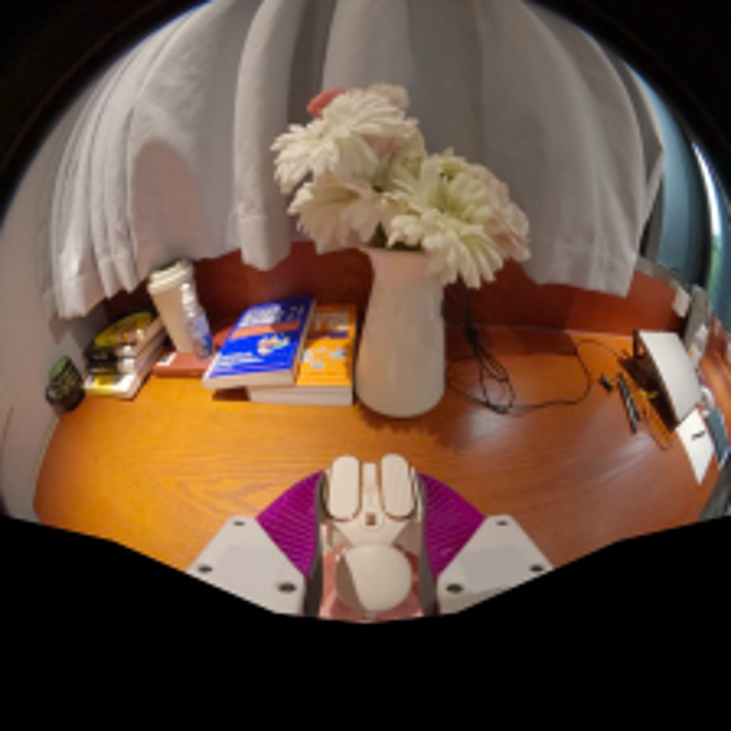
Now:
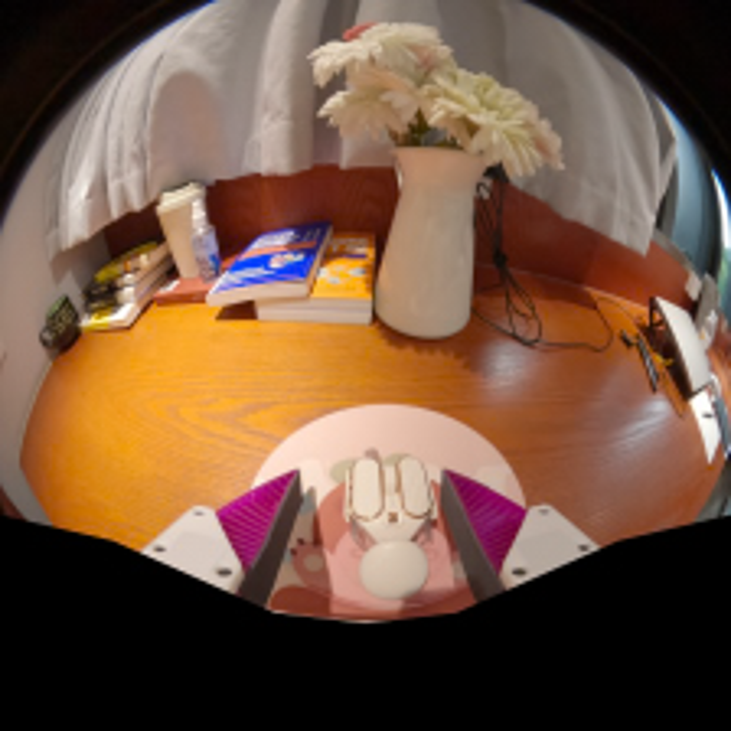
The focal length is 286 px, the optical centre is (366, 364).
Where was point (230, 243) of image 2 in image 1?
[220, 316]
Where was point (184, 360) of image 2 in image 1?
[187, 439]
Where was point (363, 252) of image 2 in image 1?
[344, 330]
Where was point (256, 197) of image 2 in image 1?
[241, 271]
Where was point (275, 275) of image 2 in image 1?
[263, 364]
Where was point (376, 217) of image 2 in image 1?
[357, 288]
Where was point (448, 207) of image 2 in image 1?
[416, 302]
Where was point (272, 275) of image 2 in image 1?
[260, 364]
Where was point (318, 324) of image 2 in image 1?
[305, 406]
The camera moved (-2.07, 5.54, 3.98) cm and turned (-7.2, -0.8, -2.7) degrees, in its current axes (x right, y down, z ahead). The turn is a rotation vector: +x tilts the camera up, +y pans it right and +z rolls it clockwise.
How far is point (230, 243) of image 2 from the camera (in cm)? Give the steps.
Match in image 1: (220, 316)
Lens distortion: too large to triangulate
Estimated depth ≈ 48.3 cm
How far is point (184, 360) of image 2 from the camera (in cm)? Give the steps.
Match in image 1: (187, 439)
Lens distortion: too large to triangulate
Estimated depth ≈ 30.7 cm
